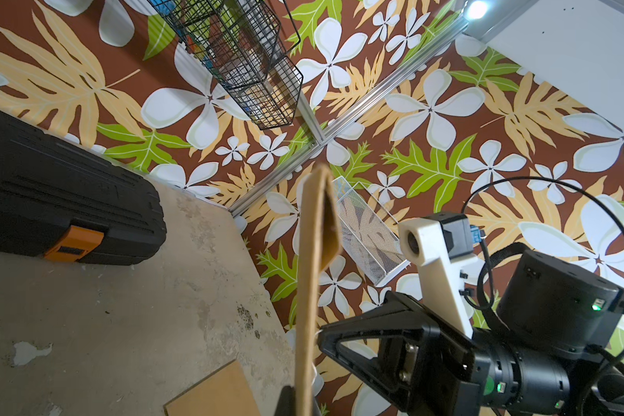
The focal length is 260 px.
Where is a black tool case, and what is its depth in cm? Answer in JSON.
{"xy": [16, 185], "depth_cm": 25.6}
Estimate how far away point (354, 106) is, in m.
0.841
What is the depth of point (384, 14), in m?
0.634
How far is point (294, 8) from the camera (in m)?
0.504
